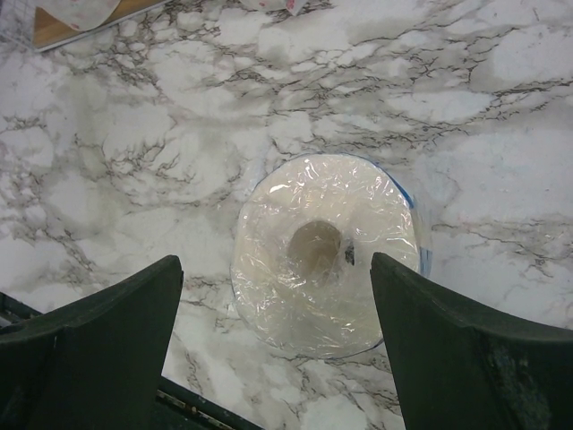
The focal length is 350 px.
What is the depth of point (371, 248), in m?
0.174
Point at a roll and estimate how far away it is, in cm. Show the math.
Pixel: (315, 219)
Opposite edges: (313, 357), (341, 155)
Size in the image = √((341 - 313)² + (357 - 155)²) = 204 px
Real size ≈ 10.7 cm
Distance = focal length × real size / size in the image = 350 × 10.7 / 204 = 18.4 cm
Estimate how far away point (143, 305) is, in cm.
11.0
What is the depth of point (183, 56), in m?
0.383
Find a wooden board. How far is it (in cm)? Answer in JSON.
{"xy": [50, 31], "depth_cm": 46.0}
